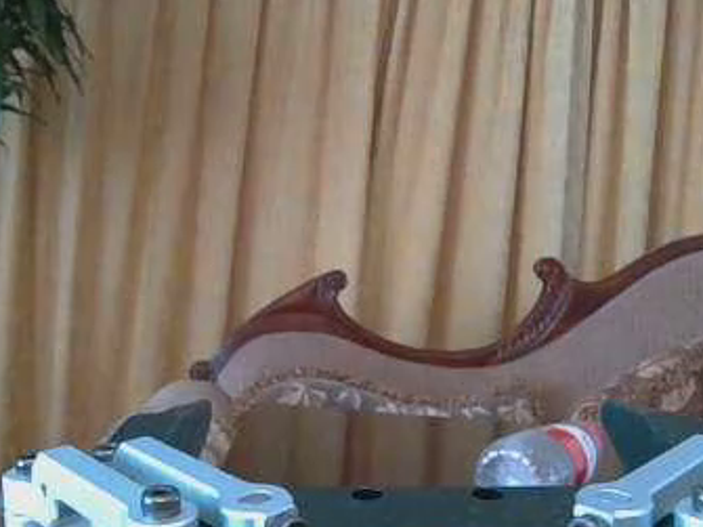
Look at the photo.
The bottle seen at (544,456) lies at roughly 2.1 ft from the camera.
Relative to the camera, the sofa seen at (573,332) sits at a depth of 7.1 ft.
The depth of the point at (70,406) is 8.6 ft.
